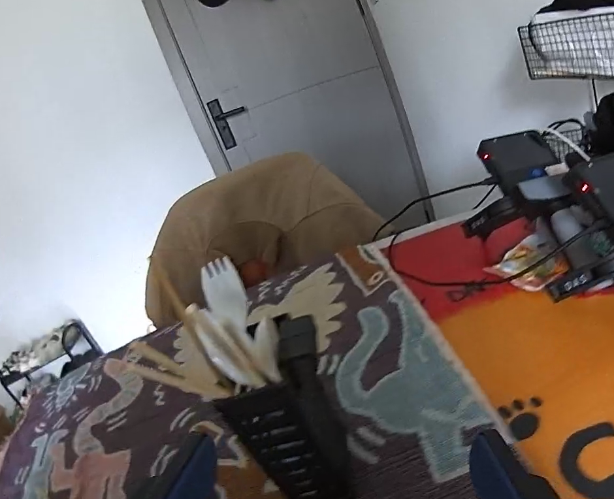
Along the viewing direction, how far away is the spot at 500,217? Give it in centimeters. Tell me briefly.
The distance from the camera to the spot at 500,217 is 39.8 cm.
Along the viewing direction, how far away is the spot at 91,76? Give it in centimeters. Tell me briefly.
The distance from the camera to the spot at 91,76 is 146.6 cm.
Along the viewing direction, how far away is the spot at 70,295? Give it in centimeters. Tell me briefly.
The distance from the camera to the spot at 70,295 is 178.1 cm.
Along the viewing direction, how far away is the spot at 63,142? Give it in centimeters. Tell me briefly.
The distance from the camera to the spot at 63,142 is 154.3 cm.
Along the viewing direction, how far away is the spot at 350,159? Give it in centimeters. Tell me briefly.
The distance from the camera to the spot at 350,159 is 172.8 cm.
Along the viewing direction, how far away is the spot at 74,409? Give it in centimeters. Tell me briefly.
The distance from the camera to the spot at 74,409 is 49.6 cm.
